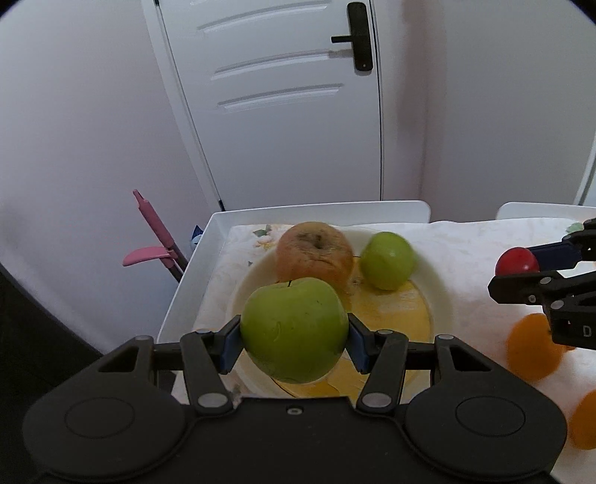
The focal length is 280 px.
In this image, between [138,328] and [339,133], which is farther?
[339,133]

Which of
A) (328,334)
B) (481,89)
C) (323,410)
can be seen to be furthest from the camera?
(481,89)

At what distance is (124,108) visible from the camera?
2.225 feet

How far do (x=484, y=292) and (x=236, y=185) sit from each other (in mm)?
1157

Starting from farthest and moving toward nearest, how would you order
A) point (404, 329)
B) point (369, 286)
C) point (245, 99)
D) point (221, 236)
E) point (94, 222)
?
1. point (245, 99)
2. point (94, 222)
3. point (221, 236)
4. point (369, 286)
5. point (404, 329)

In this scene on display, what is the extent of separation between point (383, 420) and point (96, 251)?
2.587 feet

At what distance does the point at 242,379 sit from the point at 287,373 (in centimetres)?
9.1

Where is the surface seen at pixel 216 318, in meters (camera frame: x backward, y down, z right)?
(-0.263, 0.060, -0.078)

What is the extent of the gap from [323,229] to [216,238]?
14.7 centimetres

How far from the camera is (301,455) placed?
0.044 meters

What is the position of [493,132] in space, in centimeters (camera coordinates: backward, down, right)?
(-48.0, -29.4, 46.8)

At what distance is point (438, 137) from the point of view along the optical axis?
0.839 m

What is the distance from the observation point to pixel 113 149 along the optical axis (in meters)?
0.659

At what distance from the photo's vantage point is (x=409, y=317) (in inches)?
9.28

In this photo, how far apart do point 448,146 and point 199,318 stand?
0.905 m

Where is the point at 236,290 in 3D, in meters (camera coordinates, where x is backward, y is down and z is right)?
(-0.253, 0.031, -0.054)

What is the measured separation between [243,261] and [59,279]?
52.0 centimetres

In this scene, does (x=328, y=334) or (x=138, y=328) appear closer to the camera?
(x=328, y=334)

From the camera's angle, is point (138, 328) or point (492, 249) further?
point (138, 328)

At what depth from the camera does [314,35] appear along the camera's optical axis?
73.9 centimetres

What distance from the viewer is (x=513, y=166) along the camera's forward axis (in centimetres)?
43.2

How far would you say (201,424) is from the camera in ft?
0.168

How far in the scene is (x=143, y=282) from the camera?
817 mm
